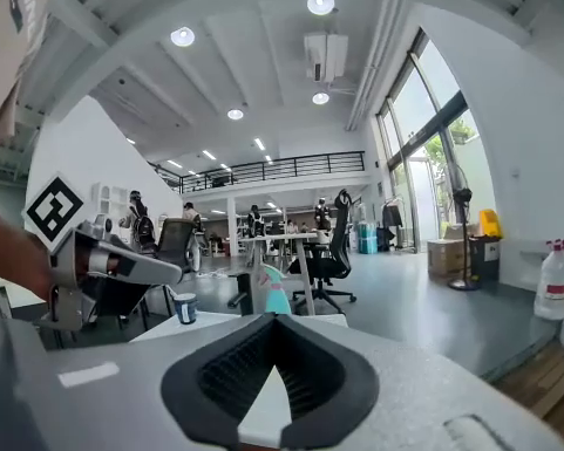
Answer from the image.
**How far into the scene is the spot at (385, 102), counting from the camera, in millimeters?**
about 4153 mm

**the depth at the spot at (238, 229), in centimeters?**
about 668.8 cm

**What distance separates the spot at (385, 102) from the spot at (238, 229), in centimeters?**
about 645.3 cm

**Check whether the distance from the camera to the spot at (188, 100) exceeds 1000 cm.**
no

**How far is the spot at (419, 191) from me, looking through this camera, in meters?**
about 3.677 m

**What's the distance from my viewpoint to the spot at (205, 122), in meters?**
about 6.761 m

